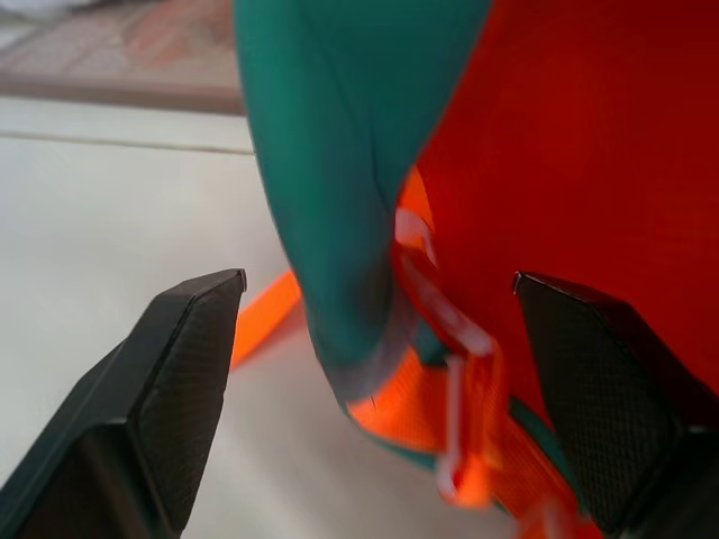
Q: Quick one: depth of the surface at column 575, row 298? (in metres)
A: Around 0.079m.
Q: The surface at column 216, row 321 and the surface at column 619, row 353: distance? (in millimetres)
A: Around 66mm.
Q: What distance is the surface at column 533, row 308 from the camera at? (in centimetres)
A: Around 9.5cm.
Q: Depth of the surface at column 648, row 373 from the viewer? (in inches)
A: Around 2.4in.
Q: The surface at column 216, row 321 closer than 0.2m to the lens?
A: Yes.
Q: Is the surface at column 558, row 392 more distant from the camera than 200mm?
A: No.
